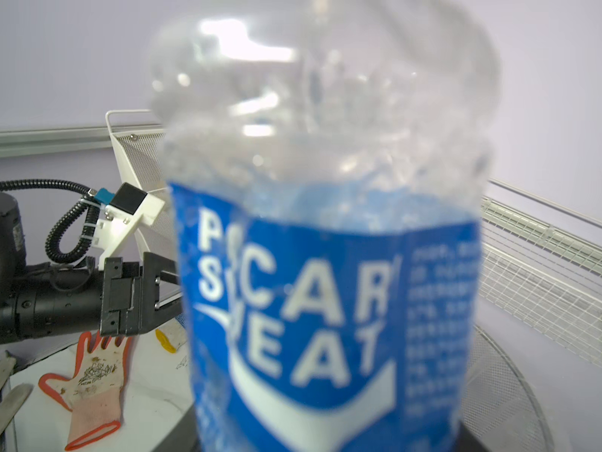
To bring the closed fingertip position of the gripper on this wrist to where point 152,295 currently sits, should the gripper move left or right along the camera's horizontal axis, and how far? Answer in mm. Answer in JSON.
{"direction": "left", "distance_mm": 142}

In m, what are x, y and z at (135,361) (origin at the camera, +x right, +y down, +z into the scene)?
(-0.345, 0.265, 0.561)

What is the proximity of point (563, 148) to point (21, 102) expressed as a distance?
2.757 feet

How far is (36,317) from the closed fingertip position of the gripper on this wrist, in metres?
0.270

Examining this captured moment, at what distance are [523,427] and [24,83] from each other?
797 millimetres

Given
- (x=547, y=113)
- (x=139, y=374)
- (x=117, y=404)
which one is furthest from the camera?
(x=139, y=374)

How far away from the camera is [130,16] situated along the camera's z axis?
1.392 ft

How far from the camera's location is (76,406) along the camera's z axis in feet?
1.558

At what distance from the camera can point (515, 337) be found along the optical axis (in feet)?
1.722

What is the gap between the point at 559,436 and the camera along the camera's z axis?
0.882 ft

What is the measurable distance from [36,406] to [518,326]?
3.050ft

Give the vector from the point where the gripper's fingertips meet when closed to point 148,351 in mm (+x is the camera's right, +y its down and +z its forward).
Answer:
(-333, 207, 482)

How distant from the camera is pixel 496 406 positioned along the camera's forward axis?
0.341 metres

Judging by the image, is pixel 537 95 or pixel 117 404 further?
pixel 117 404

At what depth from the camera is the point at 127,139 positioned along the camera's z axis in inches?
18.81

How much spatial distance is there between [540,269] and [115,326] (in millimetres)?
649

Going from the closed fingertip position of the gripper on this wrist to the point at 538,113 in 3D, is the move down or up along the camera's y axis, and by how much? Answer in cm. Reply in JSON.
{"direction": "up", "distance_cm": 22.2}

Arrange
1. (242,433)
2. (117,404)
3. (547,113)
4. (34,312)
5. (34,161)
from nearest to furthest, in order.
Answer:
(242,433)
(34,312)
(547,113)
(34,161)
(117,404)

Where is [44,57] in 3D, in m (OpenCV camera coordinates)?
(-0.375, -0.231, 0.387)

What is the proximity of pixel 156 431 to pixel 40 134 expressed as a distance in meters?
0.495

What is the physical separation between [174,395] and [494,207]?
0.708 m

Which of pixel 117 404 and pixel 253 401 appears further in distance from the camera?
pixel 117 404

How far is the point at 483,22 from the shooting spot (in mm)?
411

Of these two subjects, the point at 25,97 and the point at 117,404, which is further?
the point at 117,404

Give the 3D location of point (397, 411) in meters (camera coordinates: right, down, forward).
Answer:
(0.025, 0.045, 0.066)

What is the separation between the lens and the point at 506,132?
431mm

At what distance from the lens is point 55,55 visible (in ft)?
1.289
